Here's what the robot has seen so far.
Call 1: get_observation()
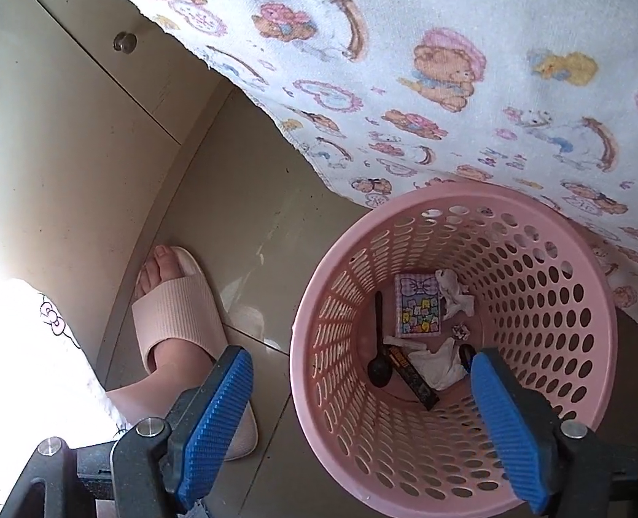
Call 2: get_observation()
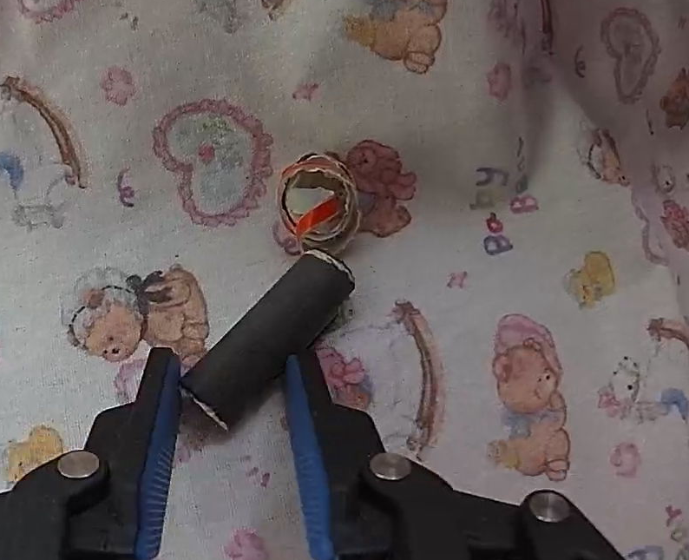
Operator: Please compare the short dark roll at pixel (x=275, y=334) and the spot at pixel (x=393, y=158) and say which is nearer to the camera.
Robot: the short dark roll at pixel (x=275, y=334)
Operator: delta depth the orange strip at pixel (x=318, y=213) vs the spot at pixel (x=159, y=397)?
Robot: 4 centimeters
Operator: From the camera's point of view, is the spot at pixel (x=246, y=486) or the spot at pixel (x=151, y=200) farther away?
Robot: the spot at pixel (x=151, y=200)
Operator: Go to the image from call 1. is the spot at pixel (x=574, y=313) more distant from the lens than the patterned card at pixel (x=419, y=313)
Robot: no
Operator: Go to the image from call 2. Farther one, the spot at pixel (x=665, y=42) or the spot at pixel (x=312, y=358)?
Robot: the spot at pixel (x=665, y=42)
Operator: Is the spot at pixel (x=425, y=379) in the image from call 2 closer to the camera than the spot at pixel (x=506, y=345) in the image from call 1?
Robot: yes
